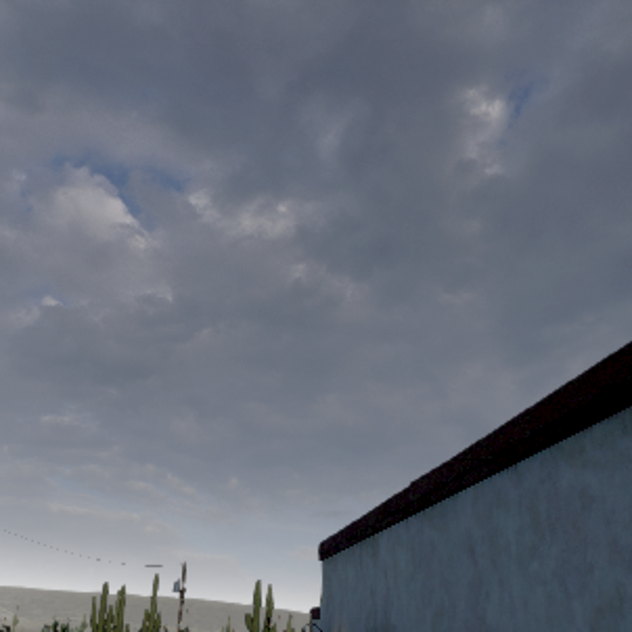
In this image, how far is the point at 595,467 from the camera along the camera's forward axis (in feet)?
12.0

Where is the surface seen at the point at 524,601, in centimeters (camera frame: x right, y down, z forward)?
(128, 182, 417)

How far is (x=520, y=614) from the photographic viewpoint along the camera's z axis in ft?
13.8

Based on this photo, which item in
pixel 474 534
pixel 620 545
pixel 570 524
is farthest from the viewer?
pixel 474 534

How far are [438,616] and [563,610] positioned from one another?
208cm

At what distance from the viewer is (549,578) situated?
155 inches

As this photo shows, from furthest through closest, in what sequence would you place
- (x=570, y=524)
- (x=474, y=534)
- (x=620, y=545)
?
1. (x=474, y=534)
2. (x=570, y=524)
3. (x=620, y=545)

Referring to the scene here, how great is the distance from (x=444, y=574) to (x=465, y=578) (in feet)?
1.54

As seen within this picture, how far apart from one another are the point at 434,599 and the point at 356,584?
3081 millimetres

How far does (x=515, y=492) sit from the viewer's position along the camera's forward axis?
4.51 meters

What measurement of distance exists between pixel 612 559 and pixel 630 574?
0.16m

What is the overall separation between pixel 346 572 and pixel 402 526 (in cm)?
282

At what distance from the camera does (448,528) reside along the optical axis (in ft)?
18.4

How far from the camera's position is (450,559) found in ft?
17.9

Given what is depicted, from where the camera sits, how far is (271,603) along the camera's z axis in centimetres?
4656

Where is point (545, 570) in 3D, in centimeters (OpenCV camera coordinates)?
(134, 154, 399)

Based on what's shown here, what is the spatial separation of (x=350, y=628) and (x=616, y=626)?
19.9 feet

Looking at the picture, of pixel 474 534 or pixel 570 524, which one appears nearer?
pixel 570 524

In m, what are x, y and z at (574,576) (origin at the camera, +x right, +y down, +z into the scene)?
(1.39, 1.46, 3.68)

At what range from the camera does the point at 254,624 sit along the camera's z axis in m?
45.5

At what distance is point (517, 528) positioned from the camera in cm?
440
